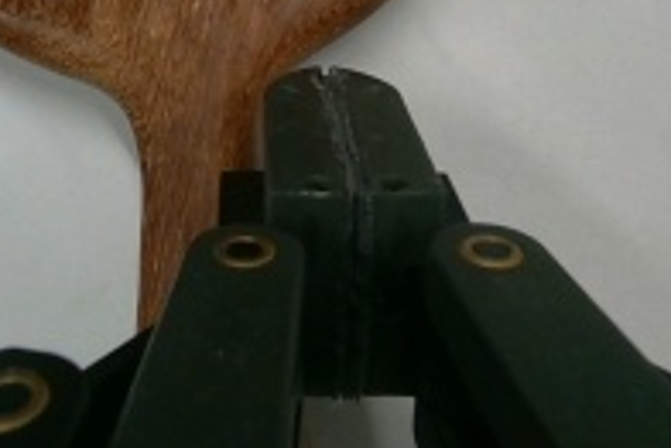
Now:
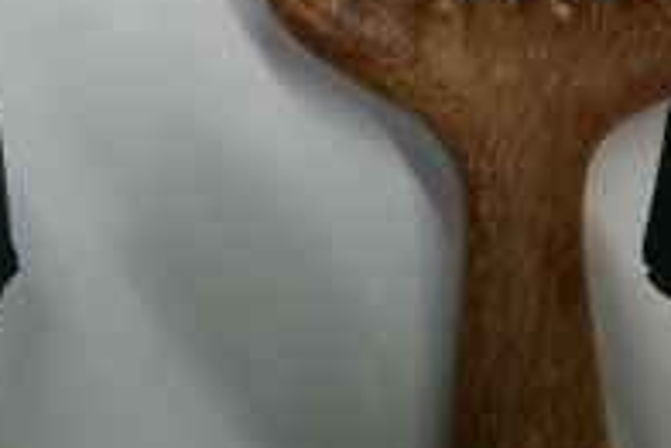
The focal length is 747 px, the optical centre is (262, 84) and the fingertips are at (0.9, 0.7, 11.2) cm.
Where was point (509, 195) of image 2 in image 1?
[169, 143]
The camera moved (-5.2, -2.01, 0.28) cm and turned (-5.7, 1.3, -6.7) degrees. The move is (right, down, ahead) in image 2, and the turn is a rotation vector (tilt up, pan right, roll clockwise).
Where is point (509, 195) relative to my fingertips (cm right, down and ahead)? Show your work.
In image 1: (169, 143)
Lens distortion: small
Without the rotation = (169, 143) rotated by (5.7, -1.3, 6.7) degrees = (150, 57)
Parallax in x = 150 − 509 = -359 px
Pixels from centre = 150 − 262 = -112 px
Depth = (focal length × move right − pixels from centre × move ahead) ÷ parallax = (747 × (-5.2) − (-112) × 0.28) ÷ (-359) = (-3884.4 − (-31.36)) ÷ (-359) = -3853.04 ÷ (-359) = 10.7 cm
Right of the camera = (x − centre x) × depth ÷ focal length = (509 − 262) × 10.7 ÷ 747 = 3.5 cm
Down from the camera = (y − centre y) × depth ÷ focal length = (195 − 84) × 10.7 ÷ 747 = 1.6 cm
From the fingertips = (right, down, depth) − fingertips = (3.5, 1.6, 10.7) − (0.9, 0.7, 11.2) = (2.6, 0.9, -0.5) cm
Would the fingertips close on that exact spot? maybe
